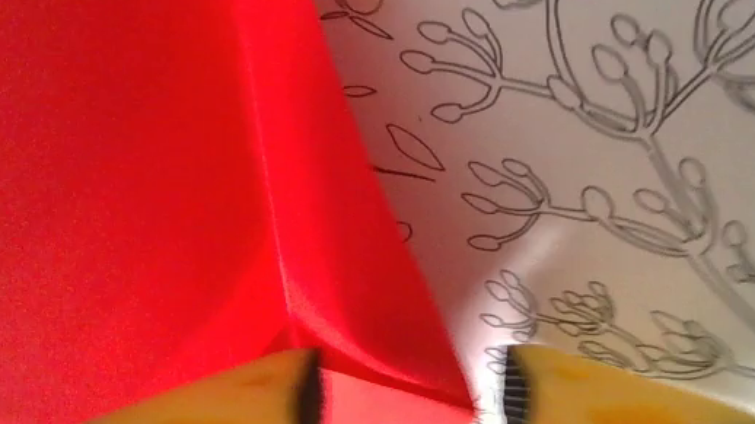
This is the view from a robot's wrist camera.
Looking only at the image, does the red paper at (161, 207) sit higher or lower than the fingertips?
Higher.

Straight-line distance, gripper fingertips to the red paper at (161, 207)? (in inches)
2.0 in.

